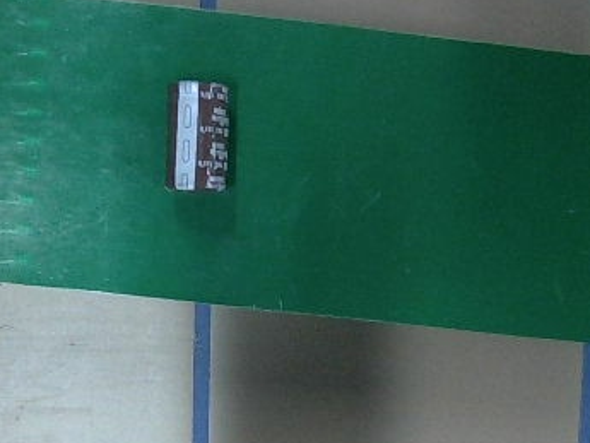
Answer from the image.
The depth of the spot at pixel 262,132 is 41.1 cm.
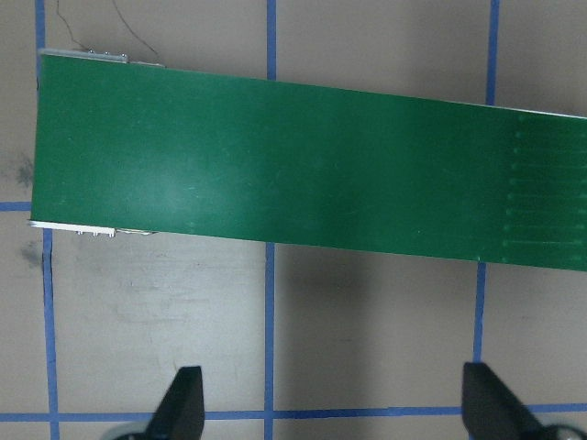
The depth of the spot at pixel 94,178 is 38.6 cm.
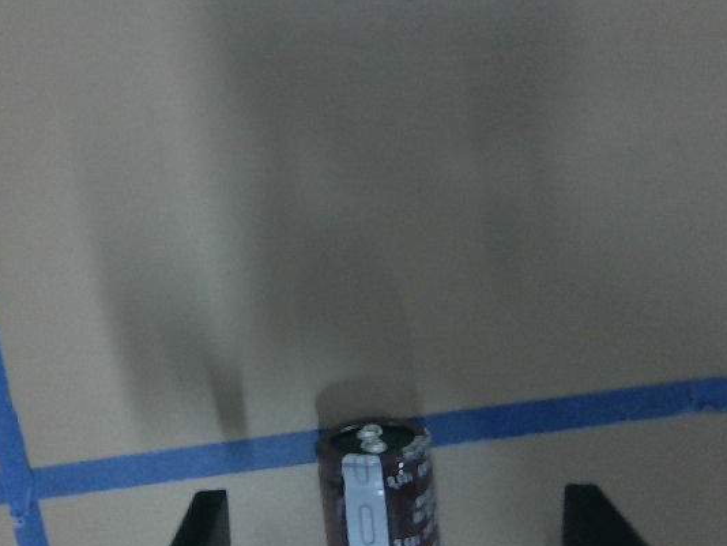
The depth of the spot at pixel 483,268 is 17.8 cm.
